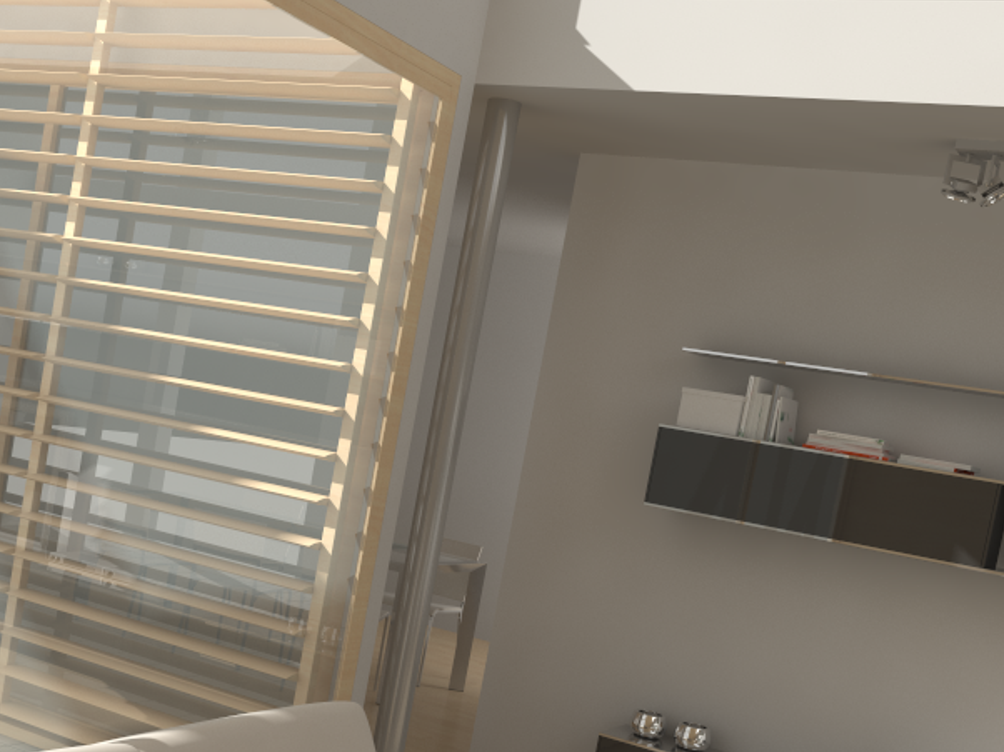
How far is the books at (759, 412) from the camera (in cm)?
552.7
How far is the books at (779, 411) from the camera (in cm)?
547.8
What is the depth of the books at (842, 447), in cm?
532.5
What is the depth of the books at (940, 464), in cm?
516.9
